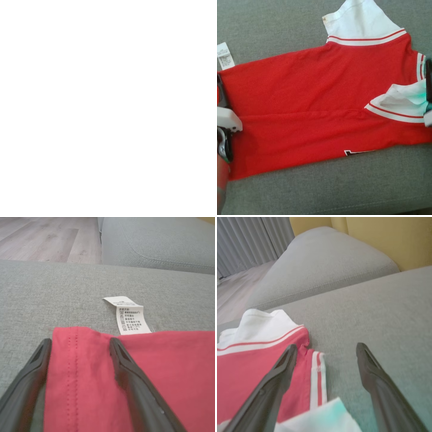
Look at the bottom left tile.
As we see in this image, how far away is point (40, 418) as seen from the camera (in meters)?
0.069

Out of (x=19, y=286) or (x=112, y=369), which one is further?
(x=19, y=286)

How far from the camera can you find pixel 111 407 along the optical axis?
3.01 inches

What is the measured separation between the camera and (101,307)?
0.140 metres

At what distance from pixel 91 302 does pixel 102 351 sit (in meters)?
0.061

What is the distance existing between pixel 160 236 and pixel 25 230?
5.911 feet

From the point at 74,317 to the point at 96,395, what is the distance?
68 millimetres

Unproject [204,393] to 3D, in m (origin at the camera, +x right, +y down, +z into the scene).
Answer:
(0.056, 0.040, 0.092)

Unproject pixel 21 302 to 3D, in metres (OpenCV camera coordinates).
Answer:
(-0.083, -0.022, 0.130)

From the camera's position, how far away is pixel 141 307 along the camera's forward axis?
138 millimetres

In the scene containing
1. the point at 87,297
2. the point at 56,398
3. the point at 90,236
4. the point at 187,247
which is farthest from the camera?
the point at 90,236

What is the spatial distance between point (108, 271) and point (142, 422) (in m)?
0.189

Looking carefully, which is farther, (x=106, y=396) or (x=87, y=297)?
(x=87, y=297)

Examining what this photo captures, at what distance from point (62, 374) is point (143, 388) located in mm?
44

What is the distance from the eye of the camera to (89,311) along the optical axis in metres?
0.134

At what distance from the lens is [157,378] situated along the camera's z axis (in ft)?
0.307

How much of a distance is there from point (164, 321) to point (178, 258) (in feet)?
1.156

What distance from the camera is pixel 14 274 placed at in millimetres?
172

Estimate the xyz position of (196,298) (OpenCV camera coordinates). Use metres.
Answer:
(0.096, -0.028, 0.179)

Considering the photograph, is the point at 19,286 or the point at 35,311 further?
the point at 19,286

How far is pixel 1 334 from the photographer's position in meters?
0.099

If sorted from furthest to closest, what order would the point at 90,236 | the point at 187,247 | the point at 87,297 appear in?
the point at 90,236
the point at 187,247
the point at 87,297

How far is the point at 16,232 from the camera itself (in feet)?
4.929
